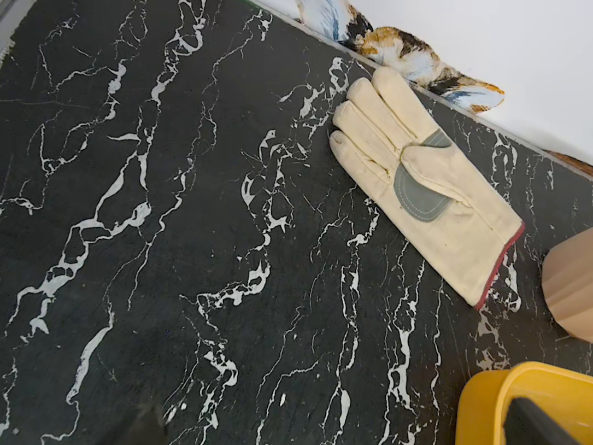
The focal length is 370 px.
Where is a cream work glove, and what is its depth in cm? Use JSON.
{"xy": [392, 147], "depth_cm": 39.4}
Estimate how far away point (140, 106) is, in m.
0.32
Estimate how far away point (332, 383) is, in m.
0.31
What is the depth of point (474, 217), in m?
0.41
